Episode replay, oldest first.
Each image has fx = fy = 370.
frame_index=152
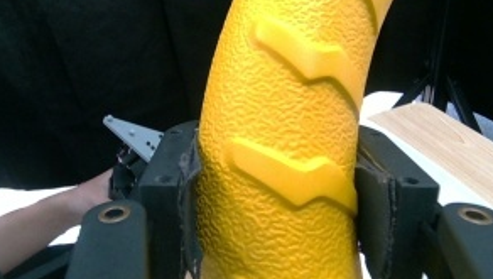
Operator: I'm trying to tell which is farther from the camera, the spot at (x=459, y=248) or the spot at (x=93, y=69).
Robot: the spot at (x=93, y=69)
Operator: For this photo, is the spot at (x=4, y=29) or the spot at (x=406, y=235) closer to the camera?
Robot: the spot at (x=406, y=235)
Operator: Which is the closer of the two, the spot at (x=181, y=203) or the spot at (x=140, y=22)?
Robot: the spot at (x=181, y=203)
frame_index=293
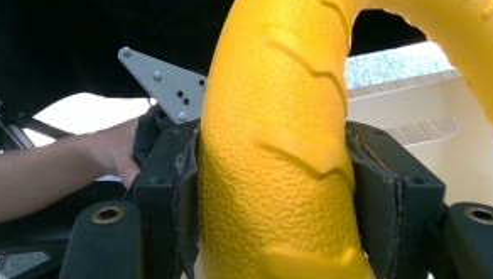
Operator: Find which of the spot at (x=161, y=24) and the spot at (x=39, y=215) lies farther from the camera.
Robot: the spot at (x=161, y=24)
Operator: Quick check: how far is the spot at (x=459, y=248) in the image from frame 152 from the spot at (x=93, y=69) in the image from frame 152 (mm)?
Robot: 1321 mm
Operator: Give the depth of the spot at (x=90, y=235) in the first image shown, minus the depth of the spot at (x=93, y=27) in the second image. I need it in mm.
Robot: -1162 mm
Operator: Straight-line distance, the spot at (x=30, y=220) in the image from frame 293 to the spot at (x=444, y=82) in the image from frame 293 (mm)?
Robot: 480 mm
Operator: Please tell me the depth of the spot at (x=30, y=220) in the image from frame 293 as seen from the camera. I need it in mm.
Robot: 459 mm
